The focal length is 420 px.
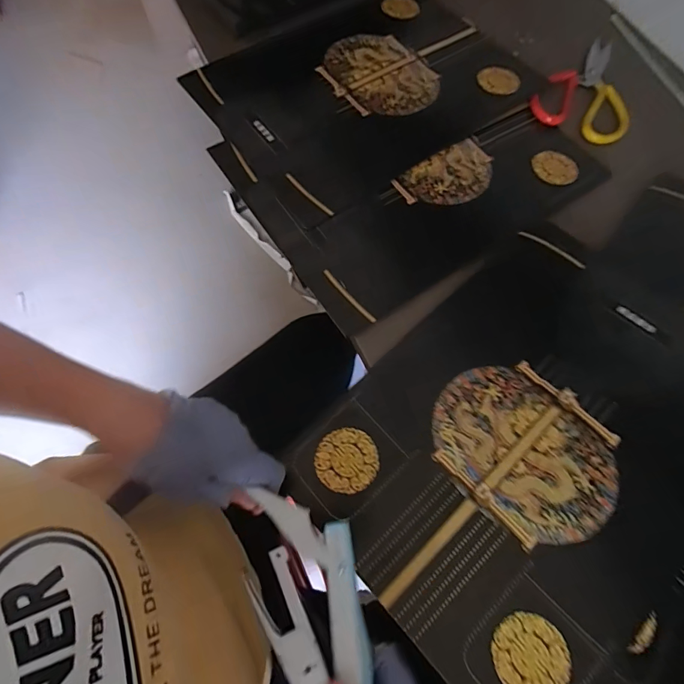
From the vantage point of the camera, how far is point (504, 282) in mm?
429

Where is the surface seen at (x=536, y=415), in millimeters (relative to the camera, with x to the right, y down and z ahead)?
(174, 66, 373)

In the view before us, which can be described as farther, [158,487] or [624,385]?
[624,385]

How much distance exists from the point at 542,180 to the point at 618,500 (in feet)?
1.153

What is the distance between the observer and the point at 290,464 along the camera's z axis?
1.180ft

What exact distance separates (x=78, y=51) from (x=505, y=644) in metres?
2.116

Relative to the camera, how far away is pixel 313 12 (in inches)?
22.80

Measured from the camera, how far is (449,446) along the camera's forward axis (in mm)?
364

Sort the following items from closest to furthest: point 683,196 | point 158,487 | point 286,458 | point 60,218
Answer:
point 158,487 → point 286,458 → point 683,196 → point 60,218

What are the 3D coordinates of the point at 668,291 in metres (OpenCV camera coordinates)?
(0.335, -0.051, 0.427)

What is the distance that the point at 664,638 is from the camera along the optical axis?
12.34 inches

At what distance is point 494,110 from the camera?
0.522m

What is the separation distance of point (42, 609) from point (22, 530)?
0.037 metres

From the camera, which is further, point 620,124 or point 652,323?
point 620,124

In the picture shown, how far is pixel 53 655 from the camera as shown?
0.162m

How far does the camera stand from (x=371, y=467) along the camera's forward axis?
1.174 ft

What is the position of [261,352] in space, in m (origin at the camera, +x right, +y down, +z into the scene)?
(-0.112, 0.015, 0.576)

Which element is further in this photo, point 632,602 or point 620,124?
point 620,124

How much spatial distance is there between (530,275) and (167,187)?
4.386 feet

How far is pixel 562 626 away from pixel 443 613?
0.086m

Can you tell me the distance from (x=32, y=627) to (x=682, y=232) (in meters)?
0.623

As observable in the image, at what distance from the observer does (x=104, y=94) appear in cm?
138.2

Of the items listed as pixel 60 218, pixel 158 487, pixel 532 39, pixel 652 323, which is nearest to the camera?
pixel 158 487
